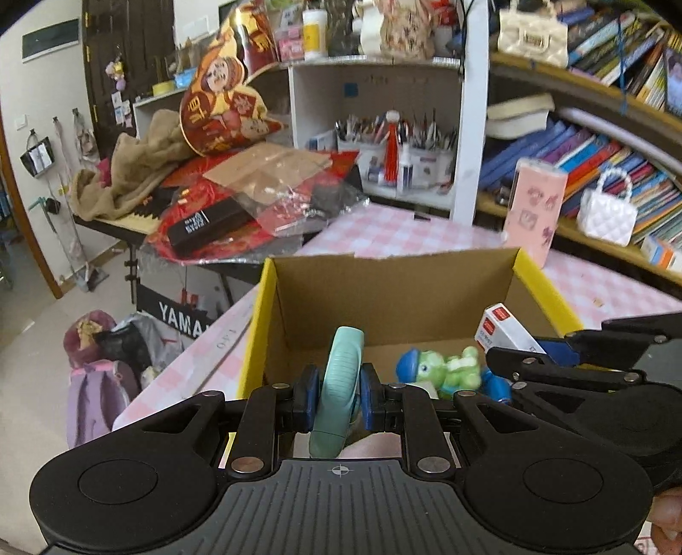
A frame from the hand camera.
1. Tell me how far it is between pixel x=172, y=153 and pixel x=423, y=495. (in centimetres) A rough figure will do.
roughly 94 centimetres
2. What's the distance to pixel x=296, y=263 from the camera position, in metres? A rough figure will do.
About 0.28 metres from the camera.
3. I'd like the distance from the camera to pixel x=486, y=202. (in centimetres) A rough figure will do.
57 centimetres from the camera.
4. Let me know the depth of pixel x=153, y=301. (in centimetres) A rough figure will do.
Estimated at 107 centimetres.
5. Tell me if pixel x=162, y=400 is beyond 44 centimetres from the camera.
No.
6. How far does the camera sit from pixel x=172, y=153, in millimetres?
732 millimetres or so.
